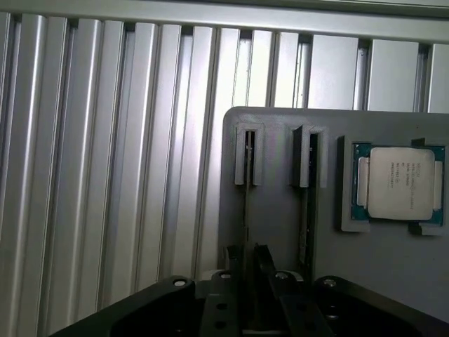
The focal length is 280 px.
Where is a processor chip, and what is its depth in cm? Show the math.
Location: (401, 180)
Opposite edges: (399, 219), (403, 147)
Span in pixels = √((403 − 399)² + (219 − 147)²) = 72 px
Physical span ≈ 4.2 cm
Depth = focal length × physical span ÷ span in pixels = 280 × 4.2 ÷ 72 = 16.3 cm
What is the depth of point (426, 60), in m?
0.18
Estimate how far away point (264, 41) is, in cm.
18.6
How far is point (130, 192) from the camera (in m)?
0.19
